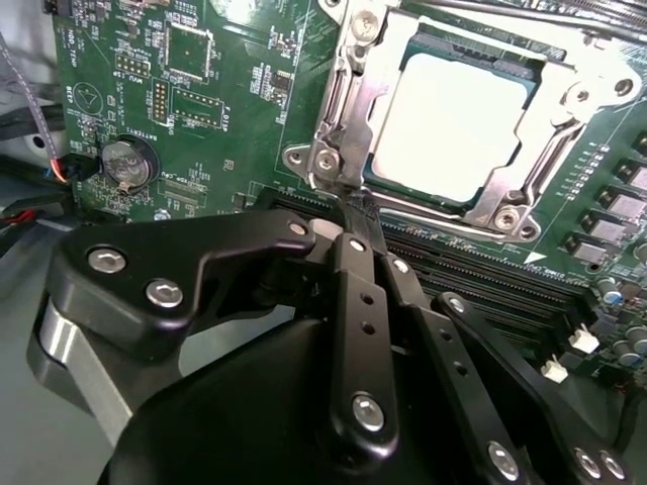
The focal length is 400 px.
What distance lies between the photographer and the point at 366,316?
0.290 ft

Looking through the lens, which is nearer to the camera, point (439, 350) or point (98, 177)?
point (439, 350)

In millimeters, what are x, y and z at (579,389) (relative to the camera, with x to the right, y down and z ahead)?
(120, 70, 185)

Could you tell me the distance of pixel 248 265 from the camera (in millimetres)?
102

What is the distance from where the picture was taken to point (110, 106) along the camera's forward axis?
0.510ft

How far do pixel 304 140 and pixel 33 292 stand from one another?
12.1 cm

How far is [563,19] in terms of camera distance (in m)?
0.11

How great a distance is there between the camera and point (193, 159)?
0.16m

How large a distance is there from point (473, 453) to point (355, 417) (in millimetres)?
22

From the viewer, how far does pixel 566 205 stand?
0.478 feet

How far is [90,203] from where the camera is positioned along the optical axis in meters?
0.18

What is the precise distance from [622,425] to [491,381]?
0.11m

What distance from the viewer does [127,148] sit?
15.7 cm

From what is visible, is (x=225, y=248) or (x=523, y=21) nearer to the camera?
(x=225, y=248)

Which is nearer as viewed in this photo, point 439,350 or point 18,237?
point 439,350

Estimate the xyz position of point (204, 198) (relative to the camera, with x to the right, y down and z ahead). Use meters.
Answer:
(-0.050, -0.017, 0.171)

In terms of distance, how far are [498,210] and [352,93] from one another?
6.7 cm

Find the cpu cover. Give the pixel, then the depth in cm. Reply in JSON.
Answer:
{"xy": [349, 96], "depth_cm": 13.2}
